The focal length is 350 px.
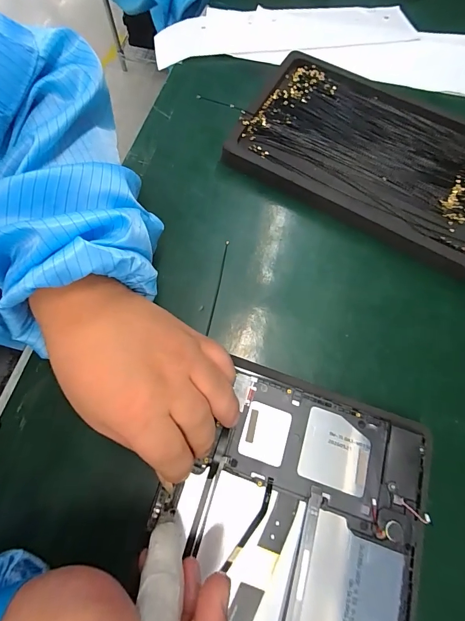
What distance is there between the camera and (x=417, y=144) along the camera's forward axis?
31.1 centimetres

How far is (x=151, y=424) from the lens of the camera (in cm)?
18.5

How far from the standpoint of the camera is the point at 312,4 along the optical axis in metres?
0.381

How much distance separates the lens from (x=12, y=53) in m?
0.171

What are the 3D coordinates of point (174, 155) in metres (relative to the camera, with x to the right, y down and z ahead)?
(-0.055, -0.149, 0.314)

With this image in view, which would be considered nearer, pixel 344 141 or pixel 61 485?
pixel 61 485

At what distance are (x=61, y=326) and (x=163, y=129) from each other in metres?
0.235

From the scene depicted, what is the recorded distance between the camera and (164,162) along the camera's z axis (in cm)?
31.2

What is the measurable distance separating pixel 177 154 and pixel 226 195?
6.3 centimetres

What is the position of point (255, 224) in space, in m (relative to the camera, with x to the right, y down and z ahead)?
(0.021, -0.078, 0.302)

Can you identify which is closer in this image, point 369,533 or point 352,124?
point 369,533

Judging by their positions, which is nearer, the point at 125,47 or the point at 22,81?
the point at 22,81

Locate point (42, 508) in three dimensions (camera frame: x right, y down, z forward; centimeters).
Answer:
(-12.4, 12.6, 24.5)

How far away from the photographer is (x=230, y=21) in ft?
1.223

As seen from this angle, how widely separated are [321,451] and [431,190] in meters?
0.240

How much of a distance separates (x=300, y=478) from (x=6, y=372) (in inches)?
8.61

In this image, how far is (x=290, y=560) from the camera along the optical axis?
21.7 centimetres

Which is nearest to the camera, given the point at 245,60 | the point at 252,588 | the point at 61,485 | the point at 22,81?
the point at 22,81

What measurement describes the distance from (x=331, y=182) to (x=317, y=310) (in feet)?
0.387

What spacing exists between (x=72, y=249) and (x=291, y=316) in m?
0.174

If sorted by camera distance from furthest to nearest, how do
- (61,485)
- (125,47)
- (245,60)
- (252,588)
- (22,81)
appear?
(125,47), (245,60), (61,485), (252,588), (22,81)

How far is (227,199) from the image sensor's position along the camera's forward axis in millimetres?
308

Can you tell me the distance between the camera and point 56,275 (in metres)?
0.173
